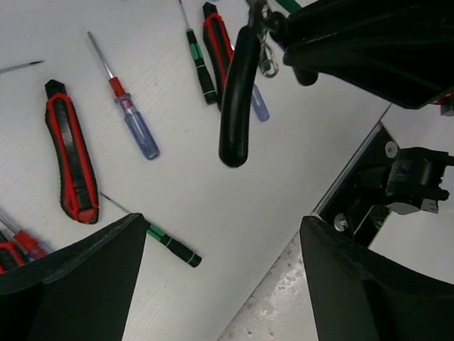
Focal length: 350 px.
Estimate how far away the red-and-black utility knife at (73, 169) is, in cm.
37.4
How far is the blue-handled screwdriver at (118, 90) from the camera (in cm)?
39.8
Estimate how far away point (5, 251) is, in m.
0.344
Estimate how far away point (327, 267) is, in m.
0.111
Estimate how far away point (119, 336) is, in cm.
12.1
